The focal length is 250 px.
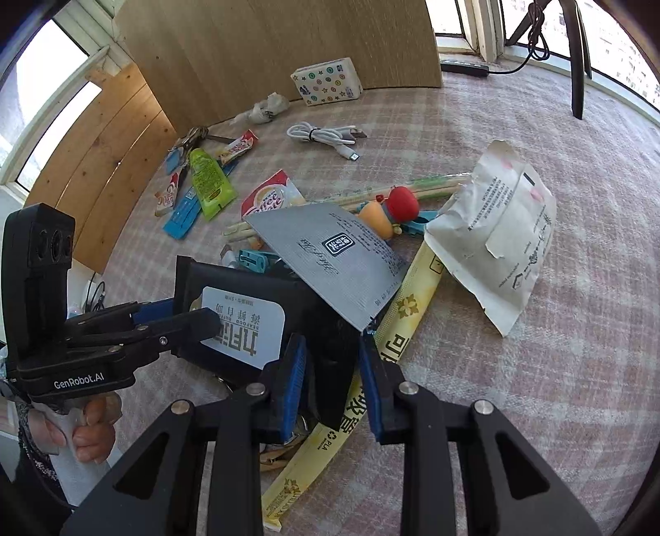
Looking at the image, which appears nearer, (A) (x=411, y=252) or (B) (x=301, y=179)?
(A) (x=411, y=252)

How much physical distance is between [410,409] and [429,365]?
63mm

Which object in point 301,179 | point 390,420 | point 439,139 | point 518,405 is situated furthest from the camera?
point 301,179

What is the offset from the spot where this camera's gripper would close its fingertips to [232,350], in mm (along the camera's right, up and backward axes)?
(-58, -7, -6)

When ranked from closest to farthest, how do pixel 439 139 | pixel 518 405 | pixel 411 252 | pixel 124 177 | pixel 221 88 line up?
pixel 518 405
pixel 411 252
pixel 439 139
pixel 221 88
pixel 124 177

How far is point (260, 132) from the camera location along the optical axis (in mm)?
292

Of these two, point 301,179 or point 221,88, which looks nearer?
point 301,179

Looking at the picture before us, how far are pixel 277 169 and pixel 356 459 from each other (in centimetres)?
25.4

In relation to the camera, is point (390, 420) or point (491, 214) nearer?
point (390, 420)

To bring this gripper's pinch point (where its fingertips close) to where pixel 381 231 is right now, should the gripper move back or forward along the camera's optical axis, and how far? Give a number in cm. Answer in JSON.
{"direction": "forward", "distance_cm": 2.0}

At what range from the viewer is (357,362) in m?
0.113

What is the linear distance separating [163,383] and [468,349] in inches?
10.12

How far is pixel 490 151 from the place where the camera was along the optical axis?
0.375ft

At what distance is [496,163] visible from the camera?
0.112m

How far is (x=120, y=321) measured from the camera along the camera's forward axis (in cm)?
14.3

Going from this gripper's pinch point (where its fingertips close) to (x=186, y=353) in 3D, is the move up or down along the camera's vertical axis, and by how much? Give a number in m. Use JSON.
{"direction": "down", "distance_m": 0.021}

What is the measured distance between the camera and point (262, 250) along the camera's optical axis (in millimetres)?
198

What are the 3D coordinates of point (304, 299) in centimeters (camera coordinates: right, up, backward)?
(-1.3, -1.2, -12.3)

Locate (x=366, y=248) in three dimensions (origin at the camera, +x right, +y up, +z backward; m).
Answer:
(0.018, 0.013, -0.128)

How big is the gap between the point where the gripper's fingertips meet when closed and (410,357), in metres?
0.043

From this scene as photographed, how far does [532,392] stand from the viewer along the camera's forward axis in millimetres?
94

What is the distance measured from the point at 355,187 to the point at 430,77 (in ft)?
0.578

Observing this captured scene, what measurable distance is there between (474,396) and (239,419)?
0.115 meters

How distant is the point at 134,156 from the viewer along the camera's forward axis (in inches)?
15.06

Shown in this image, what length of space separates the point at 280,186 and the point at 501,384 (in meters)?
0.220

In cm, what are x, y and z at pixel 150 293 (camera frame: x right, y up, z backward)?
(-21.9, -2.3, -25.1)

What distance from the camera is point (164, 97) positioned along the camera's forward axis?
1.139 feet
